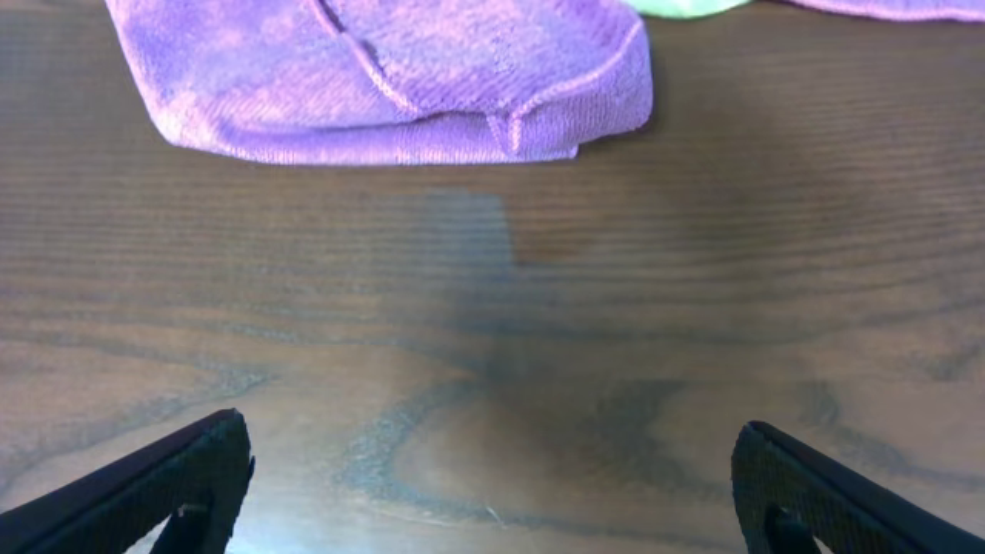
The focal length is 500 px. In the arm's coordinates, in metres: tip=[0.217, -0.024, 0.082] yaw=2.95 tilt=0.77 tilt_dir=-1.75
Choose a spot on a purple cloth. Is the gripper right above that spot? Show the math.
Purple cloth: at (285, 82)
Going straight down, the gripper lands at: (492, 456)
Offset right in the picture ≈ -0.080 m
Offset up in the picture ≈ 0.135 m
Picture right, in the arm's axes = (cos(yaw), sin(yaw)) = (cos(2.95), sin(2.95)) = (-0.982, 0.190)
Picture up, in the arm's axes = (-sin(yaw), cos(yaw)) = (-0.190, -0.982)
Move = offset right × picture right + offset up × picture up = -0.080 × (-0.982, 0.190) + 0.135 × (-0.190, -0.982) = (0.053, -0.148) m
Goal = tip + move = (0.217, -0.024) + (0.053, -0.148) = (0.270, -0.172) m
Length of the move = √(0.053² + (-0.148)²) = 0.157 m
Lined up (within 0.02 m)? 0.157 ≥ 0.02, so no
